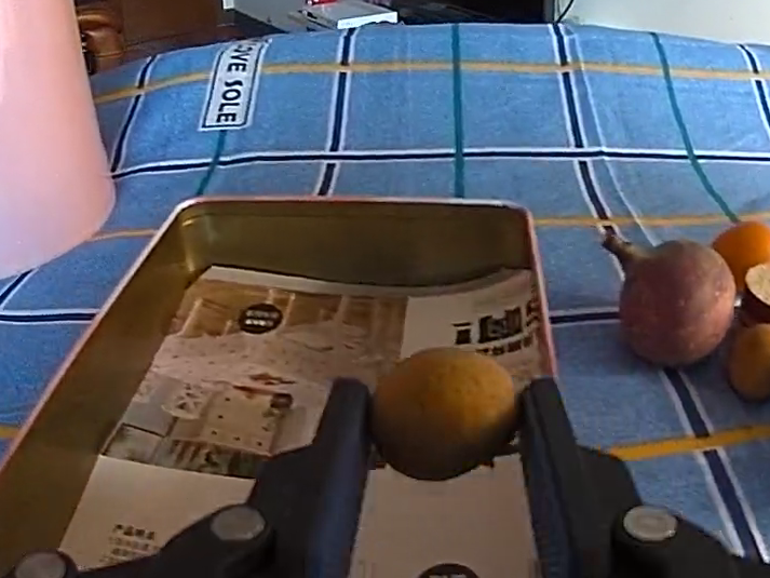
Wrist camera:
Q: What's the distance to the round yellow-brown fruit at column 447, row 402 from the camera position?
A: The photo places the round yellow-brown fruit at column 447, row 402 at a depth of 4.3 in.
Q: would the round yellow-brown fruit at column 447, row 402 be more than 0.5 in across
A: yes
